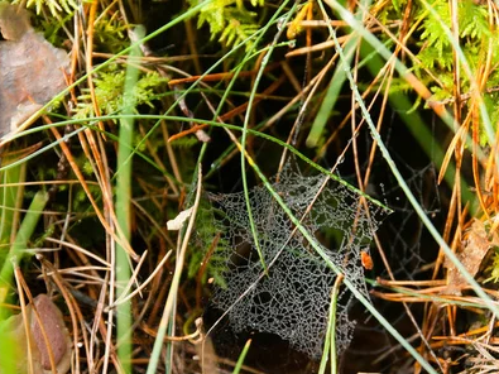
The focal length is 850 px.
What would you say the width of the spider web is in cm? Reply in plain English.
About 6.1 cm, judging by the image.

